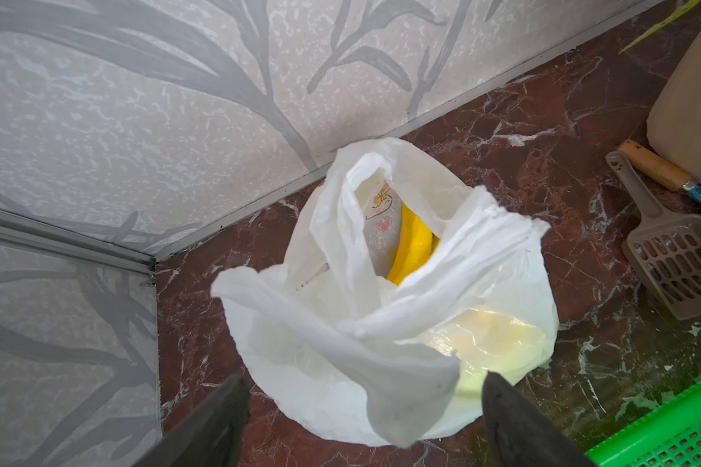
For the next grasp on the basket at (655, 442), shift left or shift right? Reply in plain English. To bring the tool in line with the basket at (655, 442), nudge it right.
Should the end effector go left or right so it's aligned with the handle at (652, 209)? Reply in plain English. The handle at (652, 209) lies to the gripper's right.
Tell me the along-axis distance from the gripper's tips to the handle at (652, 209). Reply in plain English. In the pointing direction, the distance still to close between the jaws and the handle at (652, 209) is 0.243 m.
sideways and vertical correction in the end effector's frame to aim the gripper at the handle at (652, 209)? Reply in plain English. The alignment correction needed for the handle at (652, 209) in gripper coordinates is 0.350 m to the right and 0.035 m down.
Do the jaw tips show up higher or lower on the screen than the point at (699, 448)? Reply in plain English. In the picture, the jaw tips appear higher than the point at (699, 448).
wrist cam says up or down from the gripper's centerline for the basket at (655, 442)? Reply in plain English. In the wrist camera frame, the gripper points at the basket at (655, 442) by going down.
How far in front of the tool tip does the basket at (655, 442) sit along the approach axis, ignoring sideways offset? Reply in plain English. Looking down the gripper's axis, the fingertips are behind the basket at (655, 442) by 0.058 m.
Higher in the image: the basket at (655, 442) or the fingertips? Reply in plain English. In the image, the fingertips appear higher than the basket at (655, 442).
